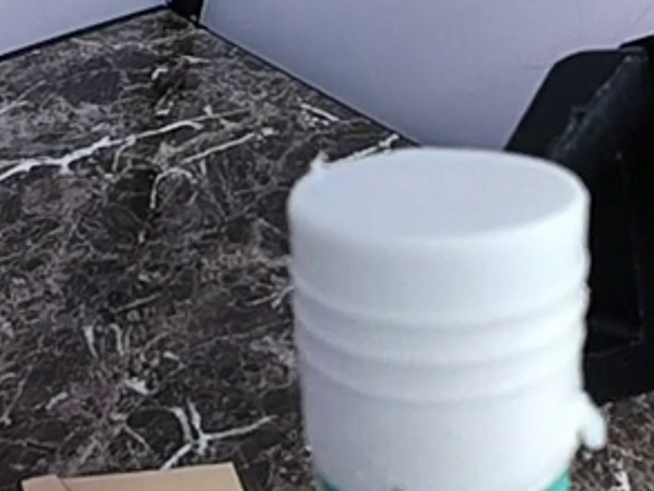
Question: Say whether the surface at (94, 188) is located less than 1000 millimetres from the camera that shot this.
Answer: yes

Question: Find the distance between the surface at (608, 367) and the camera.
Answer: 131 millimetres

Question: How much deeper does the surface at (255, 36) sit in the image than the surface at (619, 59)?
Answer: 727 millimetres

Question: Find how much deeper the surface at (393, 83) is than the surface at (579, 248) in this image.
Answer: 731 millimetres

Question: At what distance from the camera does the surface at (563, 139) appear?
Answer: 118 millimetres

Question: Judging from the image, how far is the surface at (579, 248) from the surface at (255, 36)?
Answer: 840 millimetres

